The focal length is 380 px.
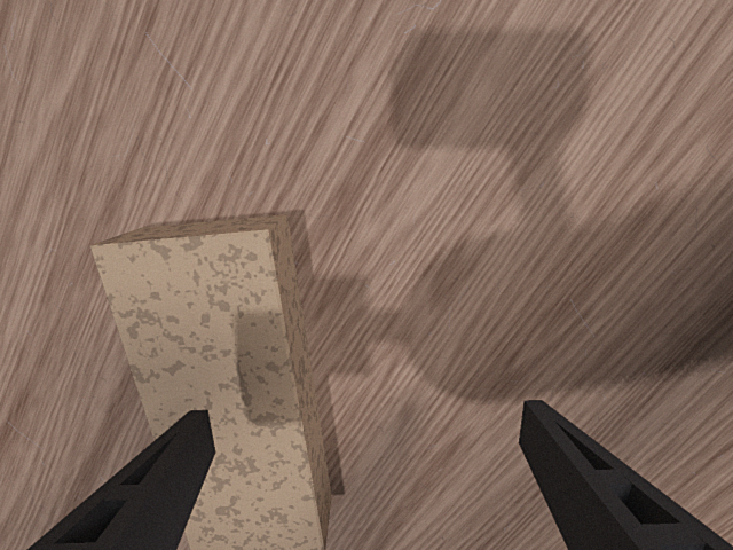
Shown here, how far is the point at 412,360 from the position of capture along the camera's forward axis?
147mm

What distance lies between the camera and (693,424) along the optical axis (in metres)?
0.155

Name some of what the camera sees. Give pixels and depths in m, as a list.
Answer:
- box (230, 362): 0.117 m

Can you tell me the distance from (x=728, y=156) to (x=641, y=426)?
106 millimetres

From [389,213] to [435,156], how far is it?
0.023 meters

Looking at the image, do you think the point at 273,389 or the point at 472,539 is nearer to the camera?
the point at 273,389

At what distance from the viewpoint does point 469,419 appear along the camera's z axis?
155 mm

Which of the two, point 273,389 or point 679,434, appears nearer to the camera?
point 273,389

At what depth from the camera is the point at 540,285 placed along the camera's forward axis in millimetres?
137

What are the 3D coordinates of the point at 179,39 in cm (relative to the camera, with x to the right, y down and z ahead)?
(-5.6, -7.0, 11.3)

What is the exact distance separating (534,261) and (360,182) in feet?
0.219

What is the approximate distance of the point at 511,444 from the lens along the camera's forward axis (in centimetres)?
15.9

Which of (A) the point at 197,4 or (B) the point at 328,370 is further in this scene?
(B) the point at 328,370

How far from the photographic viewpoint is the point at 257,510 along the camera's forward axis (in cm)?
13.6

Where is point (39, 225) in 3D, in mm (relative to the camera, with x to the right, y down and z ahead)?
(-113, -17, 131)

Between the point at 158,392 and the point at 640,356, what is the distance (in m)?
0.173

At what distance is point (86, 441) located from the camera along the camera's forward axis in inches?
6.33

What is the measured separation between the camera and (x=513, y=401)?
0.152 meters
